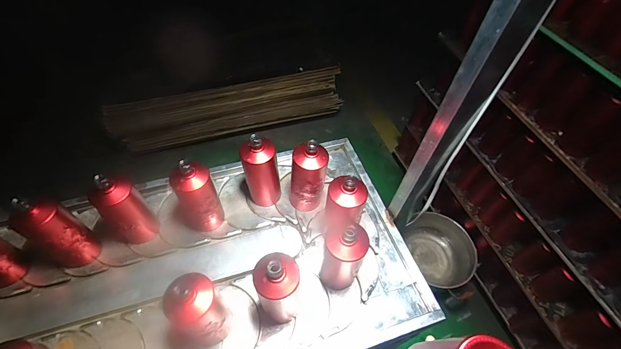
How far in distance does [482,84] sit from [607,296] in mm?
781

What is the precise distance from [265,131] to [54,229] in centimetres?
127.6

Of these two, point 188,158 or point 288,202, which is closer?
point 288,202

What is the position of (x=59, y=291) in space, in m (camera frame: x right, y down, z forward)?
(-0.555, 0.258, 0.687)

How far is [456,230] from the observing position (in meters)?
1.393

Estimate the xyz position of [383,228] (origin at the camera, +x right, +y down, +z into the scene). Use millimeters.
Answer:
(185, 138, 803)

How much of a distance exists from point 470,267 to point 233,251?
1.114 meters

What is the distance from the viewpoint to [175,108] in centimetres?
166.4

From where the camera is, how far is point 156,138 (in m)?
1.689

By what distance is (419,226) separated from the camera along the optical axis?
148.7cm

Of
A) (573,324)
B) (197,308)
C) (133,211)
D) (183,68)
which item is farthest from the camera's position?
(183,68)

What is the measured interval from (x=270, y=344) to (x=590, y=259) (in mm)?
960

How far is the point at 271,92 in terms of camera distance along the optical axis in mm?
1709

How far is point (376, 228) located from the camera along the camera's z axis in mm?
808

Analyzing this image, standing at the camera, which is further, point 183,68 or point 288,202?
point 183,68

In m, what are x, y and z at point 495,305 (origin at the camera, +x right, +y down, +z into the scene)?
(0.776, 0.550, 1.327)

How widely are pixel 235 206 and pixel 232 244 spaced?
11.5cm

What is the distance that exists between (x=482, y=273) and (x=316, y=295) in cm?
98.0

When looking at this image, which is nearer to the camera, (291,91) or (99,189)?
(99,189)

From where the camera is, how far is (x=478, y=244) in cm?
132.6

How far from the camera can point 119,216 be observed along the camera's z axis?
660mm

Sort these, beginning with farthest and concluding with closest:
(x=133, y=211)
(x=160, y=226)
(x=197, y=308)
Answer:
(x=160, y=226)
(x=133, y=211)
(x=197, y=308)

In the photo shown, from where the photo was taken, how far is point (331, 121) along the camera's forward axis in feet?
6.414
